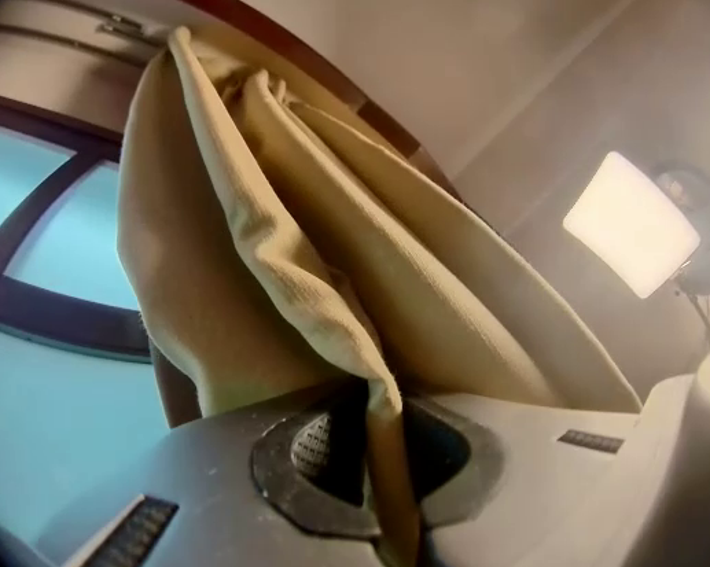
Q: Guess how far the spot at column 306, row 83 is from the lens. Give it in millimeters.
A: Approximately 405 millimetres
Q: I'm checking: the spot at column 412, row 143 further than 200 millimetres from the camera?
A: Yes
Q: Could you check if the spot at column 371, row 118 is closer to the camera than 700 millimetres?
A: Yes
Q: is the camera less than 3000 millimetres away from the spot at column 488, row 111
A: Yes
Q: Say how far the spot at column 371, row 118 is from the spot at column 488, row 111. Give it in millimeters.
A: Approximately 1356 millimetres
